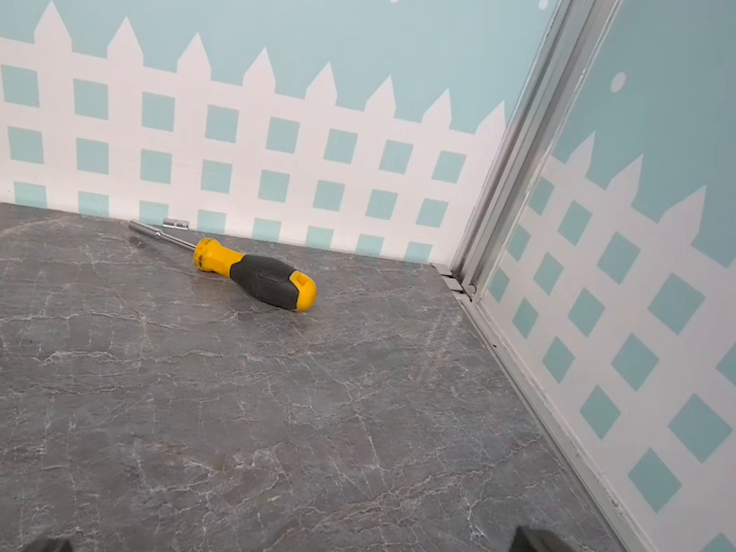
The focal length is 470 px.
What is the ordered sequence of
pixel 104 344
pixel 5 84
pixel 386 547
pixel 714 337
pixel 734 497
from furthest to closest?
pixel 5 84, pixel 714 337, pixel 734 497, pixel 104 344, pixel 386 547

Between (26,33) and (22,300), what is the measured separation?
23.5 centimetres

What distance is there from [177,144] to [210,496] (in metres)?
0.34

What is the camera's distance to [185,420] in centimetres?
26.2

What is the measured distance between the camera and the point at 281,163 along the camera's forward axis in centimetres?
49.4

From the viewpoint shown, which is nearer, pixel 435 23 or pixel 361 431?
pixel 361 431

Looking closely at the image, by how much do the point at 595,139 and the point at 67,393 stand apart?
0.47 m

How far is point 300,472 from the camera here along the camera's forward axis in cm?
26.1

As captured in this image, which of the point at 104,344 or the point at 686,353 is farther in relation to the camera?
the point at 686,353

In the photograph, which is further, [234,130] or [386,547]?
[234,130]

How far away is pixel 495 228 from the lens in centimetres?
56.2

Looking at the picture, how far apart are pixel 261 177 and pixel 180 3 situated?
163 millimetres

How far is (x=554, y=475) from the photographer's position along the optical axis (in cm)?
32.8

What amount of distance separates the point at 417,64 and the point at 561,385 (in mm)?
315

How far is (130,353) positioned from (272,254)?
7.64 inches

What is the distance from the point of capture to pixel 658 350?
15.09 inches

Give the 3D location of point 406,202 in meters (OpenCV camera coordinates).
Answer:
(0.038, -0.077, 0.552)

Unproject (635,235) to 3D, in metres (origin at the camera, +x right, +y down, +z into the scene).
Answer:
(0.206, -0.028, 0.414)

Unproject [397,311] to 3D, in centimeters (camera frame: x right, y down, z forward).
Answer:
(2.3, 3.1, 43.9)

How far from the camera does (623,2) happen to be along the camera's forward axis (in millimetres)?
458

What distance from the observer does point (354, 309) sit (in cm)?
42.1

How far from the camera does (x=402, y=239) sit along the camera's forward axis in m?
0.57

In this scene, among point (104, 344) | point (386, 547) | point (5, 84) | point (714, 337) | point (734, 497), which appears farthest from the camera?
point (5, 84)
